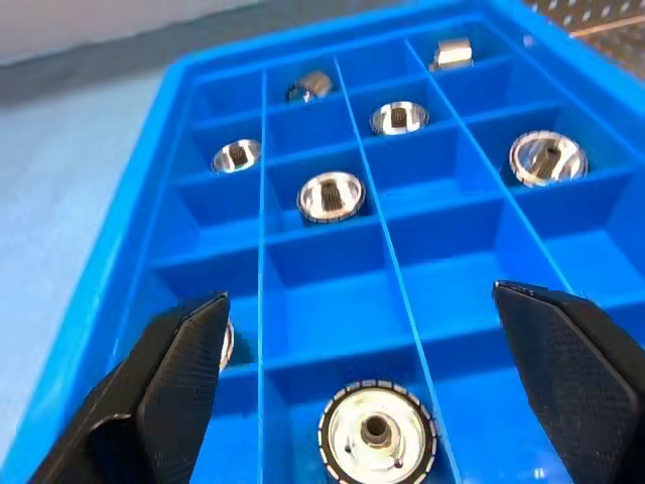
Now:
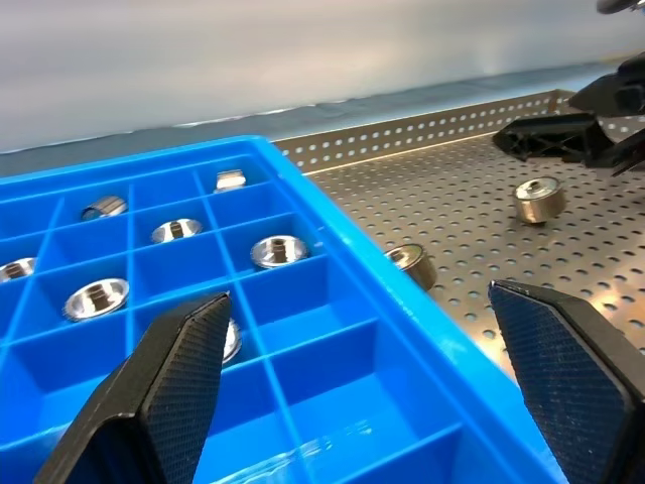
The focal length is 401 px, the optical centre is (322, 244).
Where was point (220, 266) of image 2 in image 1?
[455, 166]
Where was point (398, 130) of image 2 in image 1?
out of view
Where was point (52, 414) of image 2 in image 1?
[298, 316]
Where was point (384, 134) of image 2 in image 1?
out of view
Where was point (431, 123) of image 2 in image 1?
out of view
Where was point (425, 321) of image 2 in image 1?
out of view
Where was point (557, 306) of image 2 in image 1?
on the gripper
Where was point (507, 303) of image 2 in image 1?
on the gripper
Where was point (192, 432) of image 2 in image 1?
on the gripper
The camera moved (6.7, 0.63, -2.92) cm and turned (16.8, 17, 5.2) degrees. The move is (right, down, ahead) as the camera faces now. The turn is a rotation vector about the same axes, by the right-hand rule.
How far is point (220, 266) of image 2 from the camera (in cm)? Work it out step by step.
In image 1: (455, 166)
Lens distortion: small
Without the rotation = (455, 166) rotated by (-16.8, -17, -5.2) degrees = (328, 281)
Parallax in x = 328 - 220 = 108 px
Pixels from centre = 328 - 322 = 6 px
Depth = (focal length × move right - pixels from centre × move ahead) / parallax = (401 × 6.7 - 6 × (-2.92)) / 108 = (2686.7 - (-17.52)) / 108 = 2704.22 / 108 = 25.0 cm
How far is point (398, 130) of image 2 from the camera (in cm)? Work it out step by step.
In image 1: out of view, so can't triangulate
Estimated depth ≈ 45.8 cm
